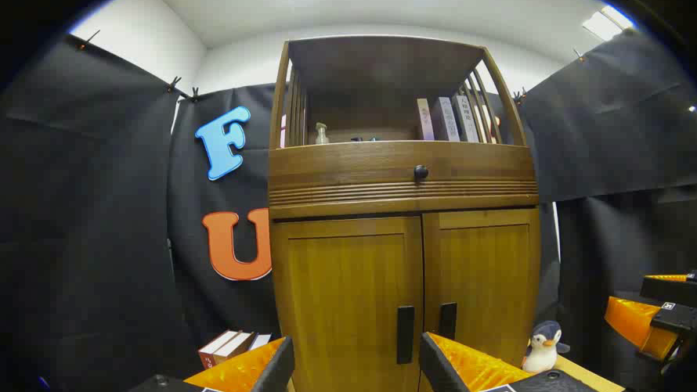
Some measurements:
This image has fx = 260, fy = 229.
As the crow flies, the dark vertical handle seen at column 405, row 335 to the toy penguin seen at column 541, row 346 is 51 centimeters.
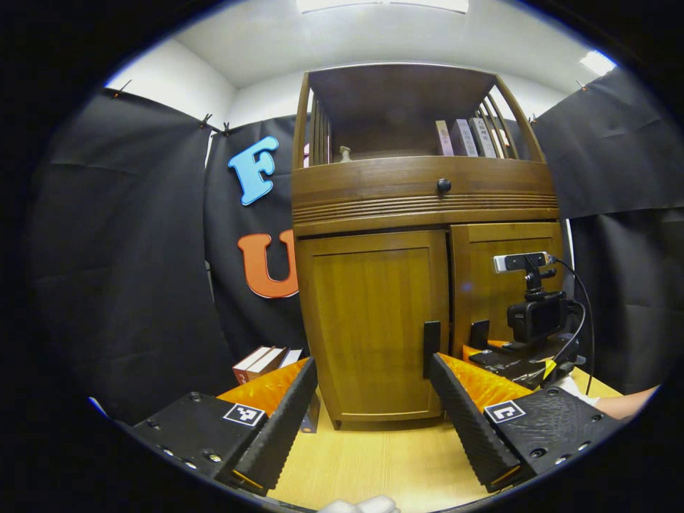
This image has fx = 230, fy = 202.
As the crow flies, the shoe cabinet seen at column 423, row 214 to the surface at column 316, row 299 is 25 centimeters.
